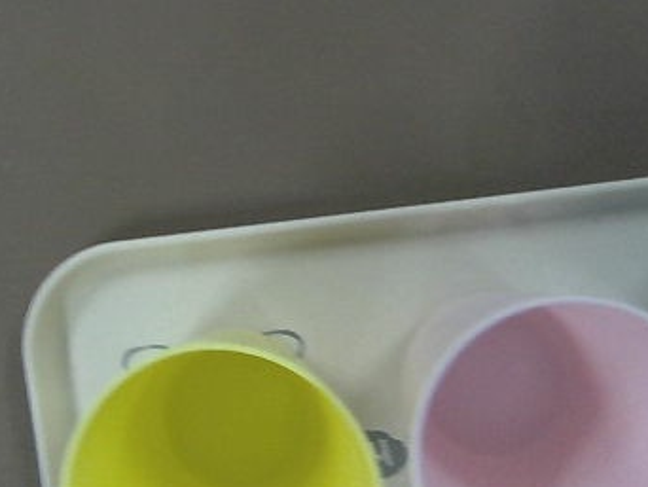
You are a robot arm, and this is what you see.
Check whether the distance from the camera to the surface at (277, 54) exceeds 0.12 metres. Return a boolean.
True

Depth reading at the surface at (252, 334)? Roughly is fine.
0.29 metres.

Compute the depth of the surface at (254, 143) in camera coordinates. Roughly is fine.
0.29 metres.

